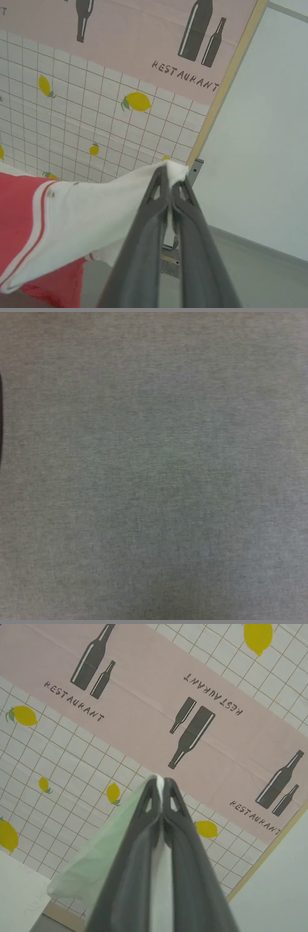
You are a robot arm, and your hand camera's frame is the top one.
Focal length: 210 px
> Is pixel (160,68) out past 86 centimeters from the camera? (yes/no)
No.
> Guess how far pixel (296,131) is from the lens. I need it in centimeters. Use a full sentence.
Pixel (296,131) sits 68.5 centimeters from the camera.
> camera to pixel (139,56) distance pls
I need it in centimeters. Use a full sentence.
In camera coordinates, pixel (139,56) has a depth of 52.5 centimeters.
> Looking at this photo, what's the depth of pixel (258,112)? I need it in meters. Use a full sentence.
The depth of pixel (258,112) is 0.688 meters.
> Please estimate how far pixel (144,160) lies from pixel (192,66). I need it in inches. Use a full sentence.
Between pixel (144,160) and pixel (192,66), the distance is 11.9 inches.
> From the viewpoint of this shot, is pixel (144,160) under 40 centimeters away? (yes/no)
No.
